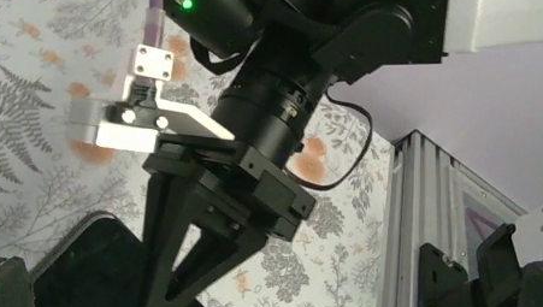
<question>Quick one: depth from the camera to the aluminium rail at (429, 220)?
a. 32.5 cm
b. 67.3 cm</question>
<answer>b.</answer>
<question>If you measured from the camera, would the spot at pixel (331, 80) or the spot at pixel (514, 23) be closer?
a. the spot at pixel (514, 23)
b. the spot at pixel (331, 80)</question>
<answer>a.</answer>
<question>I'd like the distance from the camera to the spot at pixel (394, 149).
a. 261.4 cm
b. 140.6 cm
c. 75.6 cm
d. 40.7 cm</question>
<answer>c.</answer>
